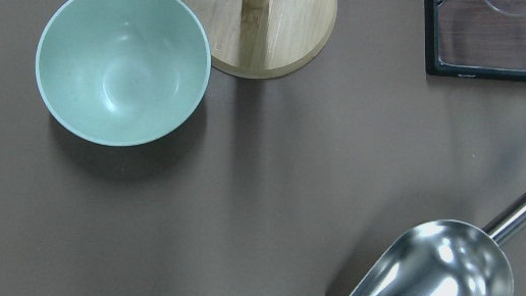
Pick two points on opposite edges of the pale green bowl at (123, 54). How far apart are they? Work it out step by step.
Physical span ≈ 13.3 cm
Edge pixels: (36, 63), (209, 63)
Apparent span = 209 − 36 = 173 px
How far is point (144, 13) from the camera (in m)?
0.398
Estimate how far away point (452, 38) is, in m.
0.437
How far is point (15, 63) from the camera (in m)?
0.420
